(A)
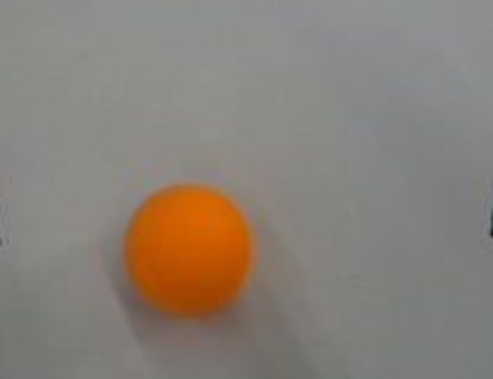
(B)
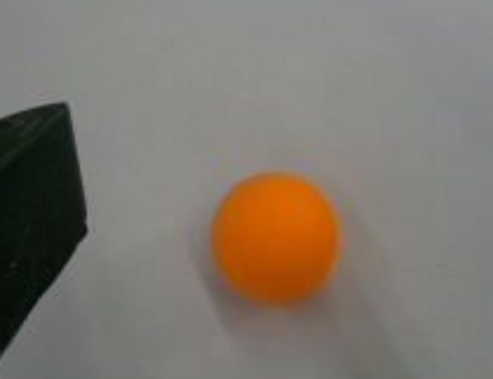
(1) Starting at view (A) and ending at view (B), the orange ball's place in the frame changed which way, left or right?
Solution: right
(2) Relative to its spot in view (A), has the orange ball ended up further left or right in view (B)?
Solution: right
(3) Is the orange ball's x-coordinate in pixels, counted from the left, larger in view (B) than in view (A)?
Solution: yes
